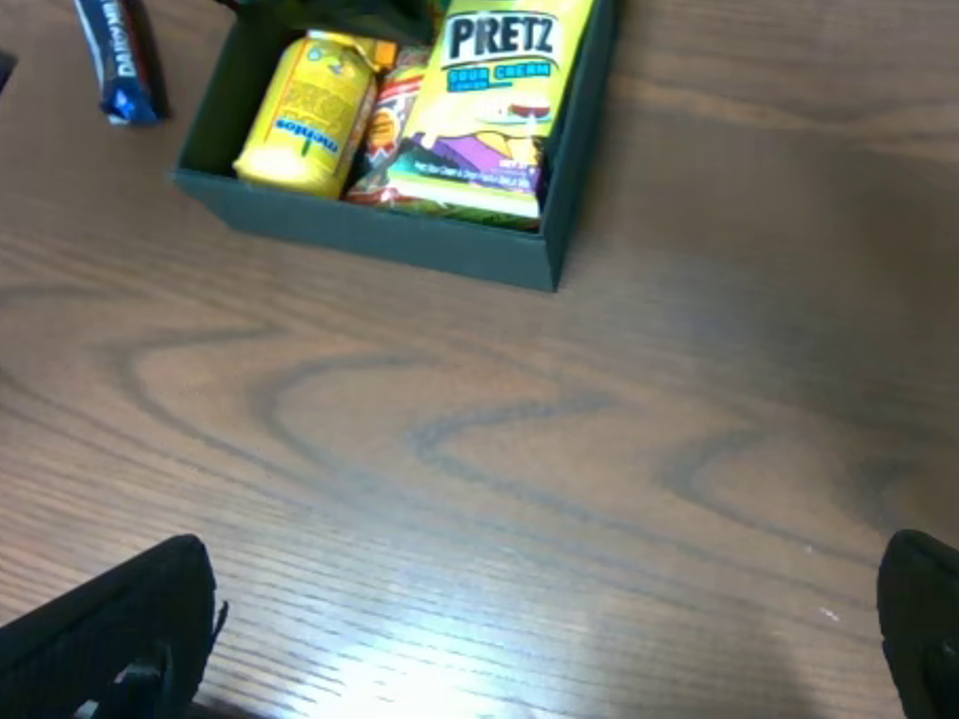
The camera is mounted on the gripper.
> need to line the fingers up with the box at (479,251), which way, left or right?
Easy: left.
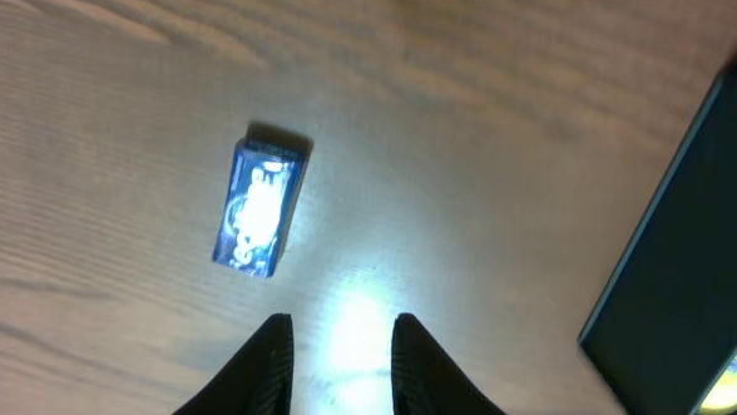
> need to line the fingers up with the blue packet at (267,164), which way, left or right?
Easy: left.
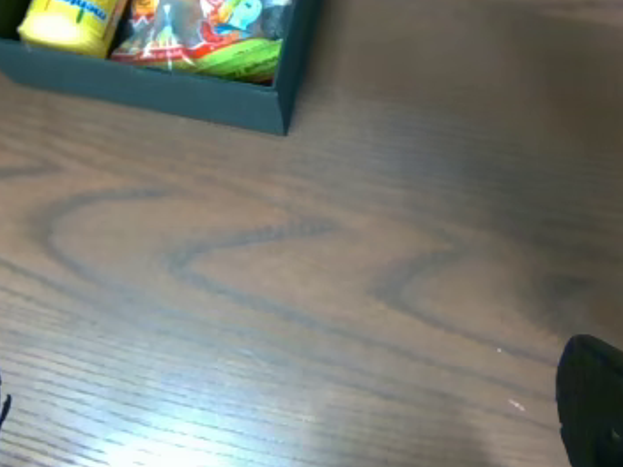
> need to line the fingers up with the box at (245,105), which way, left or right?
Easy: left.
